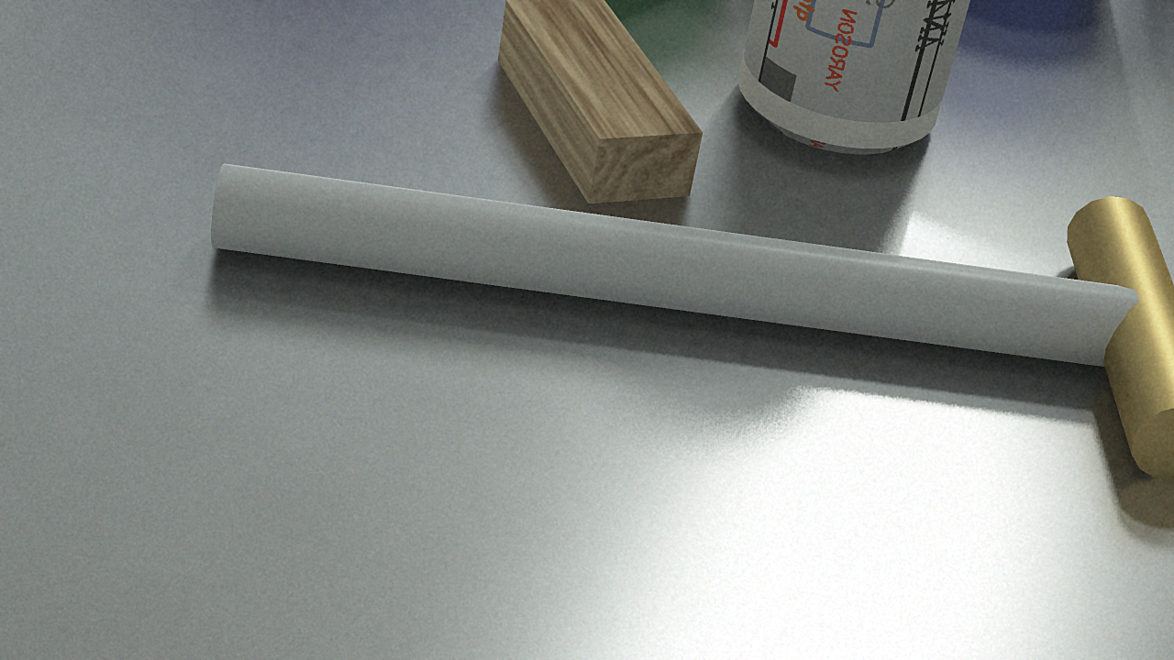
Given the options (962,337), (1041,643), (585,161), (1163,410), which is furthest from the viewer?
(585,161)

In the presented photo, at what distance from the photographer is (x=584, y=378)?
58.4cm

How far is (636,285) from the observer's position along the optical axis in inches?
23.71

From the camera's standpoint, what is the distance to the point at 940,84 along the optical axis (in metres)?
0.706

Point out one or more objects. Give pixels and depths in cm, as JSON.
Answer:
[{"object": "hammer", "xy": [751, 276], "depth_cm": 60.2}]

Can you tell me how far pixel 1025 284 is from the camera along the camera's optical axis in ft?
2.004

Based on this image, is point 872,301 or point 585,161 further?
point 585,161

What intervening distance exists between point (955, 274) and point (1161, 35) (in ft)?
0.880

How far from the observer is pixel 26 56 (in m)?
0.683

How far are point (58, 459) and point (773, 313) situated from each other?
211 millimetres

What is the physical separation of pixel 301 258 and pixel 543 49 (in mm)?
131

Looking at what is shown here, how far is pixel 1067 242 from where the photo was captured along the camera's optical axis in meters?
0.669

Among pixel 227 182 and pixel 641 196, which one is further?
pixel 641 196

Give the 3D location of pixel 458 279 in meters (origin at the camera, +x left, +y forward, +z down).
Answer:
(0.038, 0.607, -0.015)

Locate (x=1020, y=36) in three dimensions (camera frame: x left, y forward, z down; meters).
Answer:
(-0.170, 0.806, -0.115)

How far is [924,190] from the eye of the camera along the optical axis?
698 mm

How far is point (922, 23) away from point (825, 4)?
1.29 inches

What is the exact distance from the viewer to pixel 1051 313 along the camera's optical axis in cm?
60.8
